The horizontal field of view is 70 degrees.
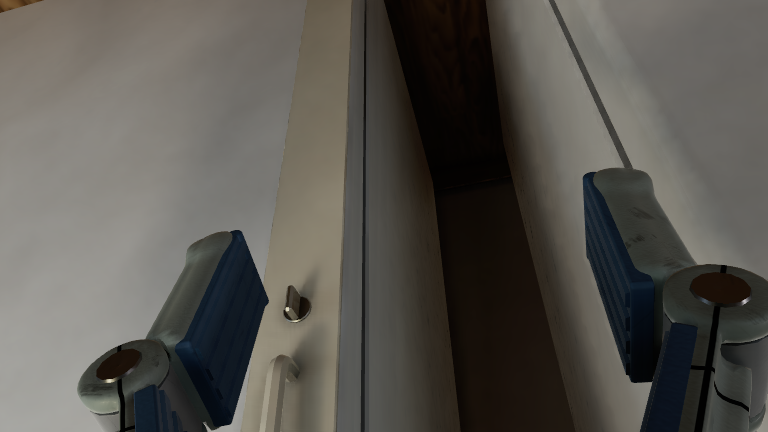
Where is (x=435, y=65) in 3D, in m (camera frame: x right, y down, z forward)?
(0.126, -0.369, 1.346)

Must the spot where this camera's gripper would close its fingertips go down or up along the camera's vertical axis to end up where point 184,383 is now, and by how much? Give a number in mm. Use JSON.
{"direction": "down", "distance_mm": 21}

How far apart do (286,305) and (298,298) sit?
0.019 metres

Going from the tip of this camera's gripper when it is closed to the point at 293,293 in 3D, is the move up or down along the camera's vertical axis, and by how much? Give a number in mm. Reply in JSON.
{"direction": "down", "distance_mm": 51}

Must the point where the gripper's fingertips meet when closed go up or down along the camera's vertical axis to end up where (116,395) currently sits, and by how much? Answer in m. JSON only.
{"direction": "down", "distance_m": 0.019}

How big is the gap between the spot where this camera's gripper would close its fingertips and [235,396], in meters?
0.047

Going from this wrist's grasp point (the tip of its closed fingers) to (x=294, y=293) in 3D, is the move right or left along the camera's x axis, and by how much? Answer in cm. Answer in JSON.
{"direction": "left", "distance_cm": 7.7}

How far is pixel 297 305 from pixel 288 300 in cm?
1.3

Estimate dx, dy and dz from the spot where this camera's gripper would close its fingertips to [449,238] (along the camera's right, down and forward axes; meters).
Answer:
(0.166, 0.049, 1.318)

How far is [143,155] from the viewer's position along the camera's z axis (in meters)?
0.651

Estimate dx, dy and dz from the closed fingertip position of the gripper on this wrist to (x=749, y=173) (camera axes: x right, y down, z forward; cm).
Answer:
(14.9, -2.8, 10.8)

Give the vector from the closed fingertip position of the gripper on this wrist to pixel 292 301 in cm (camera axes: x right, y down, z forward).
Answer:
(-7.7, 5.6, 30.0)

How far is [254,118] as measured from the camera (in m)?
0.642

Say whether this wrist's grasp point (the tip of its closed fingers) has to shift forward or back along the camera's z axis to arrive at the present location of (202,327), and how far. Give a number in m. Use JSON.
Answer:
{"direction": "back", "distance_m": 0.022}

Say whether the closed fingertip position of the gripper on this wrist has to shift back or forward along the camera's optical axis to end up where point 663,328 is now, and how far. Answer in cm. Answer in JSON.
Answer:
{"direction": "back", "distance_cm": 4.0}

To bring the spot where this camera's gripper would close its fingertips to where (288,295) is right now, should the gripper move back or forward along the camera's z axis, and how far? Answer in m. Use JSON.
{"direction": "forward", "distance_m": 0.302}

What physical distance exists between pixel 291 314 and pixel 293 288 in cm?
2.1

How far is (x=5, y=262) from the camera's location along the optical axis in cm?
58.3

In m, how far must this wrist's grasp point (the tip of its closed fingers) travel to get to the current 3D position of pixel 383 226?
0.536

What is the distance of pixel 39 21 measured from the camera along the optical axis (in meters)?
1.042
